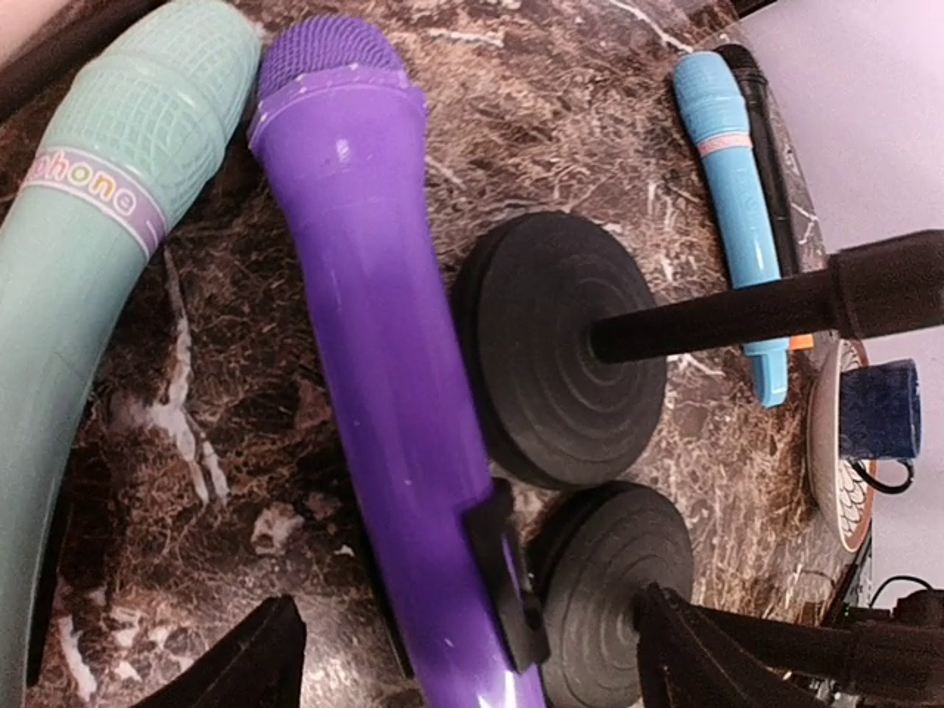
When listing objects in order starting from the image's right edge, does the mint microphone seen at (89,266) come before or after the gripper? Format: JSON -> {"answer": "after"}
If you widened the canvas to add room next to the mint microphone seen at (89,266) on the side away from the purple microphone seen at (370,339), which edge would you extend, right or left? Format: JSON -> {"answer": "left"}
